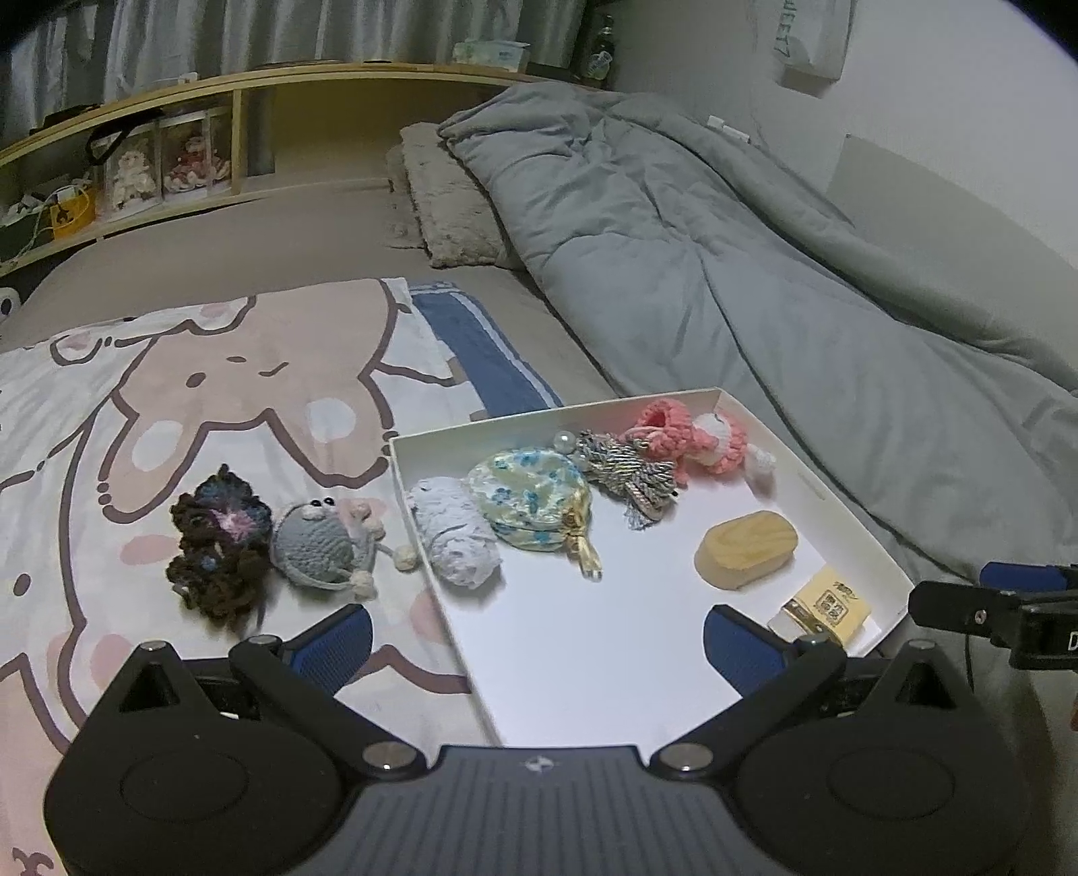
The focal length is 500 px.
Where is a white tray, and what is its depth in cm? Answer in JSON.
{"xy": [831, 505], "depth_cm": 36.3}
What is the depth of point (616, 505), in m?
0.38
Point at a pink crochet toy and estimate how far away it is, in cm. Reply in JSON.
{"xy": [688, 439], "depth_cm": 38.4}
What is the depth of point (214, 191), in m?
0.79
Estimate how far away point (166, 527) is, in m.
0.29
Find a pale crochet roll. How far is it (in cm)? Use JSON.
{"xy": [455, 533], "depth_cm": 28.9}
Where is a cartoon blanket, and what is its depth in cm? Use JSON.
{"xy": [203, 378], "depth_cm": 40.9}
